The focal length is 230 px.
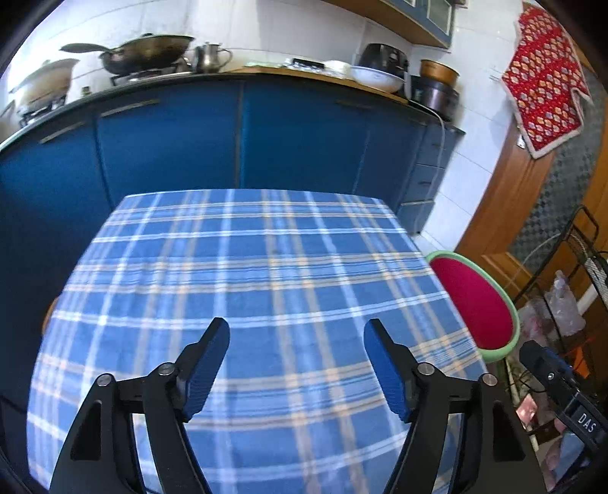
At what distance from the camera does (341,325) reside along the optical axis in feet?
0.797

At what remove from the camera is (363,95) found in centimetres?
61.4

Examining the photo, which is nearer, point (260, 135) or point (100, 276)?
point (100, 276)

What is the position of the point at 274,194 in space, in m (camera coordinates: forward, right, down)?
(0.437, -0.047, -0.125)

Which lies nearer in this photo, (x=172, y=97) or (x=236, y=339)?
(x=236, y=339)

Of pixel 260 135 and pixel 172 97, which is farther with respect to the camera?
pixel 260 135

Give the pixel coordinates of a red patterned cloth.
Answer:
(543, 76)

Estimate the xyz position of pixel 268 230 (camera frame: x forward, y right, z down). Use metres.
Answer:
(0.352, -0.047, -0.045)

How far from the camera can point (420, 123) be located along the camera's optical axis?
80.8cm

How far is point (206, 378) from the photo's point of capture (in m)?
0.078

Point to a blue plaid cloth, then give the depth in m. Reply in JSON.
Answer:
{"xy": [247, 274], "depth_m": 0.281}

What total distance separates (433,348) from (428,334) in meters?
0.019

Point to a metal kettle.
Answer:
(211, 57)

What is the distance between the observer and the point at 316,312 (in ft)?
0.829

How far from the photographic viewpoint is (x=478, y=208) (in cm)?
101.7

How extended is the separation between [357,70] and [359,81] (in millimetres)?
46

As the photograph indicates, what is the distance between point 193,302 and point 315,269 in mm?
156

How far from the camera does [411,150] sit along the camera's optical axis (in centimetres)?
90.1

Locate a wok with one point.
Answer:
(152,53)

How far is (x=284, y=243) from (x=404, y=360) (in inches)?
10.59

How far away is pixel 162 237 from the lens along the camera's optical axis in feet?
1.017
